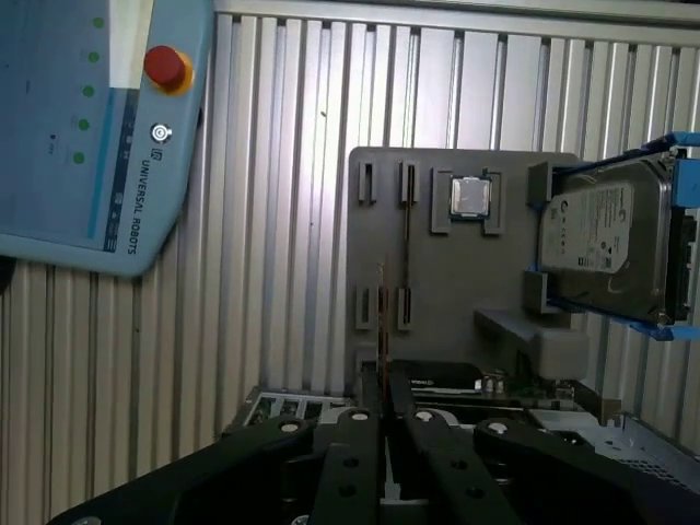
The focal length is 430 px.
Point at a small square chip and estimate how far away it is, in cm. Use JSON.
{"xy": [470, 197], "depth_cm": 37.3}
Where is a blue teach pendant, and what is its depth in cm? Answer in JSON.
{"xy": [88, 131], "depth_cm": 35.4}
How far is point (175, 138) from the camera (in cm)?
35.2
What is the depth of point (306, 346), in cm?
39.7
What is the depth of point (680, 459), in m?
0.33
